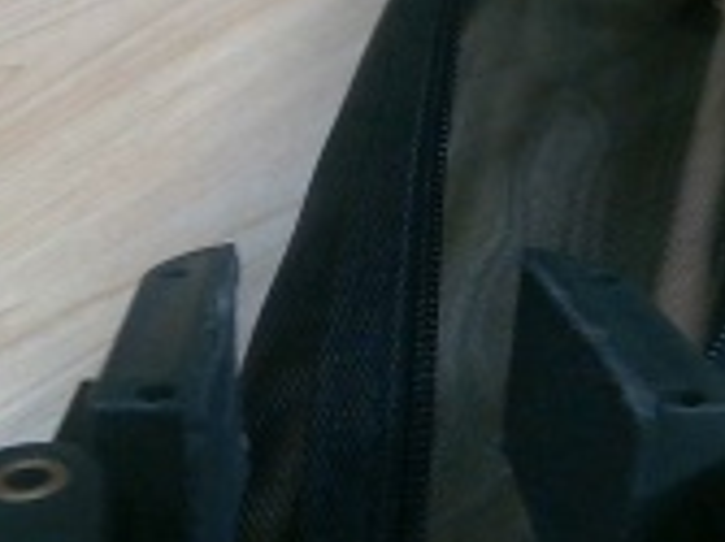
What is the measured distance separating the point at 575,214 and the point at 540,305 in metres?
0.109

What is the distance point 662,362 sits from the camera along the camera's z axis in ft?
0.269

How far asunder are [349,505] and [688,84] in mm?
162

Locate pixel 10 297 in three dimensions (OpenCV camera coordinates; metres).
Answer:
(-0.069, 0.005, 0.180)

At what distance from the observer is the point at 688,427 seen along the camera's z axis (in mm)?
75

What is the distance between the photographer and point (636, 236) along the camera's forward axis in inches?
7.92

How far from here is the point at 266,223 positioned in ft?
0.637

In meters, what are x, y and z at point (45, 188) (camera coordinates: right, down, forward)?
(-0.066, -0.017, 0.193)

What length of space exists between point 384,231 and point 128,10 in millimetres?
138

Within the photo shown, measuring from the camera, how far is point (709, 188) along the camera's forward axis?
0.208 m

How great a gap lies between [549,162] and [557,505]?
127 mm

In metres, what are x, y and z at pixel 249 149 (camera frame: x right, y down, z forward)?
(-0.025, -0.026, 0.203)

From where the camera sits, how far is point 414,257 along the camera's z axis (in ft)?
0.350

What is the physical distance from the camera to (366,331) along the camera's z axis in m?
0.102

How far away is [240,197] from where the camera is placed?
0.647ft

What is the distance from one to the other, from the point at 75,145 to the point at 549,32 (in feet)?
0.365

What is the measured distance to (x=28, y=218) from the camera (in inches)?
7.44

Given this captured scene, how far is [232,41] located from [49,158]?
0.169 feet
